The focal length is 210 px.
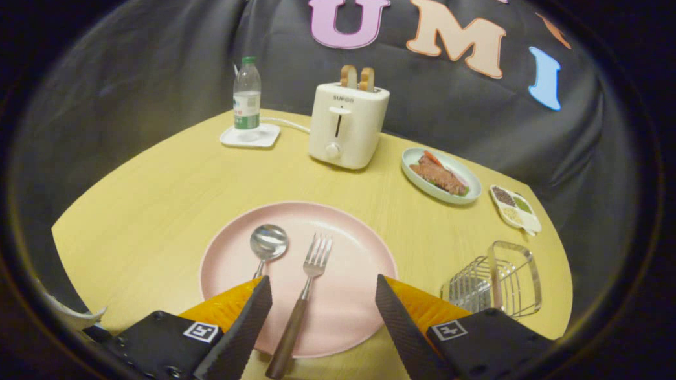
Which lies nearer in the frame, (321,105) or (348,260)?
(348,260)

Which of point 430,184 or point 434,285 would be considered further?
point 430,184

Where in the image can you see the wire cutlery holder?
(496, 282)

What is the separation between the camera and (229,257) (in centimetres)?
20.5

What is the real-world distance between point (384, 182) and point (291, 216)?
8.10 inches

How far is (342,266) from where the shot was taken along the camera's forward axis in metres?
0.231

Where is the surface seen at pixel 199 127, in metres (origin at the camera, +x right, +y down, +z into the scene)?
(-0.416, -0.223, 0.516)

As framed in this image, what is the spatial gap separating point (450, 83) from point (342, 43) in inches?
15.31

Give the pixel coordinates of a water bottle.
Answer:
(247,94)

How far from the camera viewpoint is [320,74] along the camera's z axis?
64.5cm

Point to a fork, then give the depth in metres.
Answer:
(302, 298), 0.184 metres

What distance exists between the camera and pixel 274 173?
1.224 feet

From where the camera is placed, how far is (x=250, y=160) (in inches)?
15.61

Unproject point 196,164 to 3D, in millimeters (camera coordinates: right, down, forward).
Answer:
(-289, -64, 363)

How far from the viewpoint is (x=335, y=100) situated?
331 mm

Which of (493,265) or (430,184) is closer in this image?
(493,265)

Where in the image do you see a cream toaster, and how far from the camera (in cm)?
[347,125], 35.2 cm

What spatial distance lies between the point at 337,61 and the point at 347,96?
0.427m

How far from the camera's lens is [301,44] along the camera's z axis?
581 millimetres

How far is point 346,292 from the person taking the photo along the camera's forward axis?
203mm

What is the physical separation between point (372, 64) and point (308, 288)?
2.366ft

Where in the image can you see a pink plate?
(350, 318)

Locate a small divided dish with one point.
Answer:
[515,209]
